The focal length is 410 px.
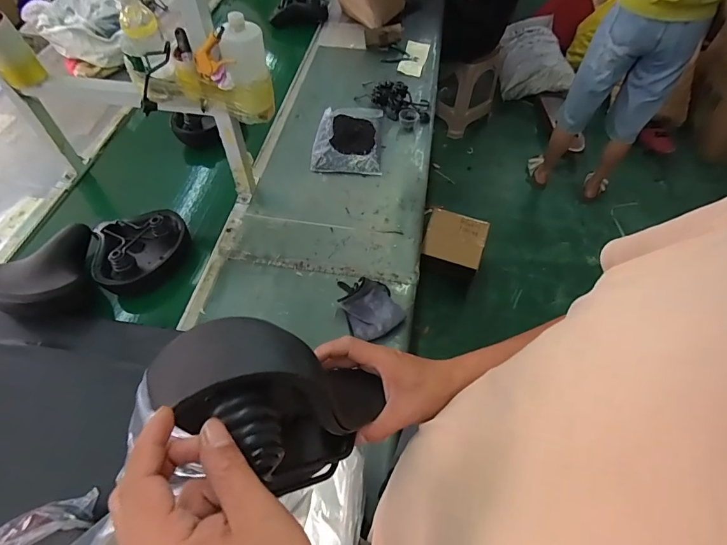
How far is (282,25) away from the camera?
1713mm

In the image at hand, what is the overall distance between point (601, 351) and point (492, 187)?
2000 millimetres

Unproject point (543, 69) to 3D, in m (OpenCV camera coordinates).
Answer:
(1.047, -1.183, 2.374)

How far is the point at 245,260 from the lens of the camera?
40.75 inches

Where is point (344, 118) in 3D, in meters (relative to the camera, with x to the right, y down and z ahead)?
(-0.063, -0.507, 1.336)

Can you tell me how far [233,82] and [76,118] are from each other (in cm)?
86.5

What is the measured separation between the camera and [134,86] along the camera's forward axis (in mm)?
910

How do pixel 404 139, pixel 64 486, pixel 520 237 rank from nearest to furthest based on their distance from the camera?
pixel 64 486 < pixel 404 139 < pixel 520 237

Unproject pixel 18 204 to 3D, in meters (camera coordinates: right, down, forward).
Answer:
(-0.952, -0.189, 1.121)

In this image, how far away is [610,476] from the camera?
0.191 meters

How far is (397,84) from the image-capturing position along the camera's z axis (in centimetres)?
142.3

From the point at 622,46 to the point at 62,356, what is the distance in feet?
6.520

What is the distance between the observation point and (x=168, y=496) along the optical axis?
220mm

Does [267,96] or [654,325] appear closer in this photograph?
[654,325]

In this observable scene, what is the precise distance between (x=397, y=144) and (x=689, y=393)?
1214mm

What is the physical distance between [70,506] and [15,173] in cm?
97.9

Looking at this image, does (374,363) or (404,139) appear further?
(404,139)

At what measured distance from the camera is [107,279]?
0.931 meters

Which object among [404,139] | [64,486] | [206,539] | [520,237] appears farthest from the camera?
[520,237]

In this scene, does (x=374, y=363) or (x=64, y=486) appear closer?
(x=374, y=363)

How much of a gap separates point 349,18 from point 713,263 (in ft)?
6.235

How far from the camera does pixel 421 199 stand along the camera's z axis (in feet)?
3.865

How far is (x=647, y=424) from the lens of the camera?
0.626 ft
